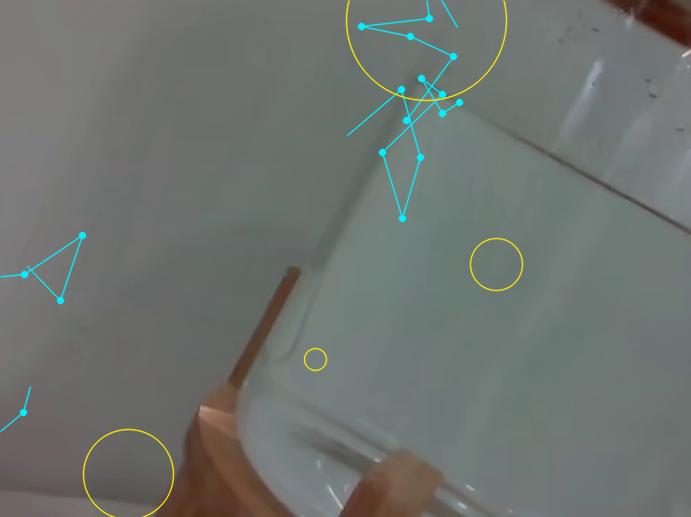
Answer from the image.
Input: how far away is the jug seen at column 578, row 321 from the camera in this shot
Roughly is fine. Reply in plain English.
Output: Estimated at 29 cm.
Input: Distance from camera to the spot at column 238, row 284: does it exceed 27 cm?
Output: Yep
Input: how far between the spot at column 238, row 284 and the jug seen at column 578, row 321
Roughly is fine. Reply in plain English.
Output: 21 cm or so.
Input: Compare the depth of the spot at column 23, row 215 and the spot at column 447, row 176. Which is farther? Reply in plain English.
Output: The spot at column 23, row 215, it's more distant.
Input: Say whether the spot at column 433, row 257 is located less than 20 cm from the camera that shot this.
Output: Nope
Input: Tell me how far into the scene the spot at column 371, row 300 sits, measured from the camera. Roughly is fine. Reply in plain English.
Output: 31 cm from the camera.
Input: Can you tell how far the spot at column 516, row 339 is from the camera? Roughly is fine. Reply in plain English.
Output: The spot at column 516, row 339 sits about 29 cm away.
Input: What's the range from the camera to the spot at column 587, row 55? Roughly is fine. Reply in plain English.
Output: Its depth is about 28 cm.
